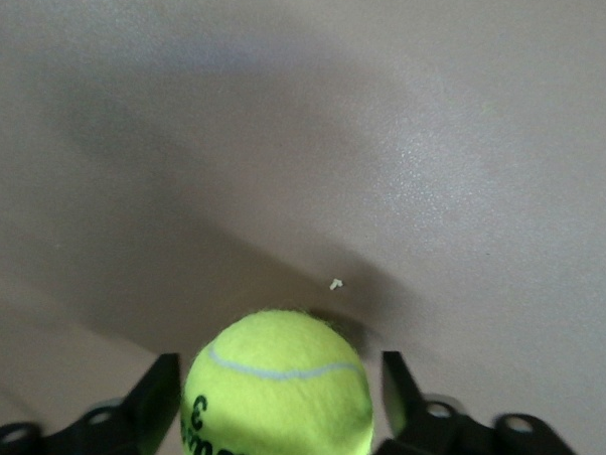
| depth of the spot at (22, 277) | 16.0cm |
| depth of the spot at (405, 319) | 16.2cm |
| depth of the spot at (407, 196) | 15.0cm |
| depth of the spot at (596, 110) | 14.2cm |
